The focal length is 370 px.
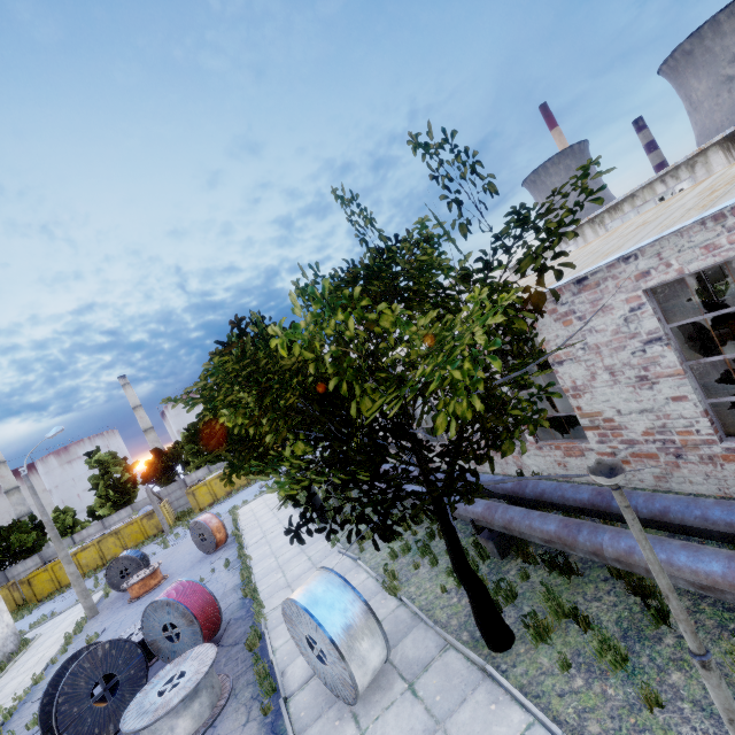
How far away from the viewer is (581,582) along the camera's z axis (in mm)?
6727

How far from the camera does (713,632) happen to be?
16.2 ft

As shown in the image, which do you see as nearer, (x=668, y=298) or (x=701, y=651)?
(x=701, y=651)

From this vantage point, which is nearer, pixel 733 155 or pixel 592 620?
pixel 592 620

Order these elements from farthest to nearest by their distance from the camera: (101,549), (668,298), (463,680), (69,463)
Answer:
1. (69,463)
2. (101,549)
3. (668,298)
4. (463,680)

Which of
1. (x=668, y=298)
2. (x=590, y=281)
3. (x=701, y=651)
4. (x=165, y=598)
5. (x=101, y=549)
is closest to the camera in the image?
(x=701, y=651)

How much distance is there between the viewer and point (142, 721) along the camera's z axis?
24.6 ft

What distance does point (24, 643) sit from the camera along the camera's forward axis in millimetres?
20453

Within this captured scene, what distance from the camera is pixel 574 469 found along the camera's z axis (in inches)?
388

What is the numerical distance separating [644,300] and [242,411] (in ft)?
23.8

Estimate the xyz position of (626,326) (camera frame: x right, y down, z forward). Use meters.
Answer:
(5.11, -0.81, 7.26)

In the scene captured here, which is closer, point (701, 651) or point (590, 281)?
point (701, 651)

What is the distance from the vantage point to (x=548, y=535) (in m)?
6.61

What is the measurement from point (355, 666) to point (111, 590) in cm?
2516

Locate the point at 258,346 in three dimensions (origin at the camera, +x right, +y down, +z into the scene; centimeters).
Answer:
(-150, -29, 509)

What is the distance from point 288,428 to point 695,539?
24.2ft

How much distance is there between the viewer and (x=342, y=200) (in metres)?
4.73

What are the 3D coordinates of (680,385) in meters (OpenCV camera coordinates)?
(5.87, 0.33, 6.89)

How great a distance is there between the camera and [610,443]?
8641mm

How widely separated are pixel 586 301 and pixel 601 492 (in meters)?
3.81

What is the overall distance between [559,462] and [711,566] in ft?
19.3

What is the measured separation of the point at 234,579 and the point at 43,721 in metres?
6.86

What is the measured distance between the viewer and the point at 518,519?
7.31 metres
